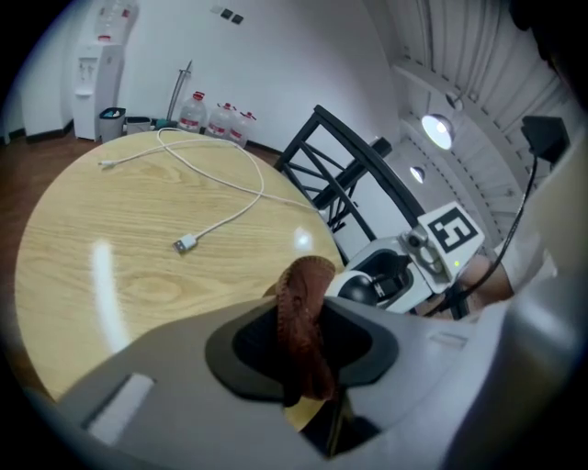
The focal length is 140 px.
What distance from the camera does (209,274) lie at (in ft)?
0.472

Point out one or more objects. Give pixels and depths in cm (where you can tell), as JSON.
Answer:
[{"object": "brown cloth", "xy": [306, 312], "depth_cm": 8.3}, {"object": "white cable", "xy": [186, 243]}]

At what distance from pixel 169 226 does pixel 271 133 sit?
2.097 m

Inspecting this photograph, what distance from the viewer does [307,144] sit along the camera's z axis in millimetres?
750

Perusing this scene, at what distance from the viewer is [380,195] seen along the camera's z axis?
330.7cm

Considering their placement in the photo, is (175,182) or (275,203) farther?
(275,203)

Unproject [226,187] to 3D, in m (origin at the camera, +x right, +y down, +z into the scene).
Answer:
(-0.122, -0.077, 0.231)

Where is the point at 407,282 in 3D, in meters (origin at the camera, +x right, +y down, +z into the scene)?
(0.146, 0.067, 0.142)

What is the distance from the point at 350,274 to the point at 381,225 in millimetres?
3974

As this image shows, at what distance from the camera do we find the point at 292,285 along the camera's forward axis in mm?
90

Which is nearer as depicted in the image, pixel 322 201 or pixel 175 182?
pixel 175 182

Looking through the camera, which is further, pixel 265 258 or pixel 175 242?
pixel 265 258

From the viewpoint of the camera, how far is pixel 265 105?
4.242 feet

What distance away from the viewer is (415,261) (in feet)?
0.472

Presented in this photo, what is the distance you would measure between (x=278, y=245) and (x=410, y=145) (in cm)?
482.1

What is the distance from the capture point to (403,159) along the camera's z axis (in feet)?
9.879

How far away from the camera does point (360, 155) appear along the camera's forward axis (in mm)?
503

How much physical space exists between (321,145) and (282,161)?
5.937 ft
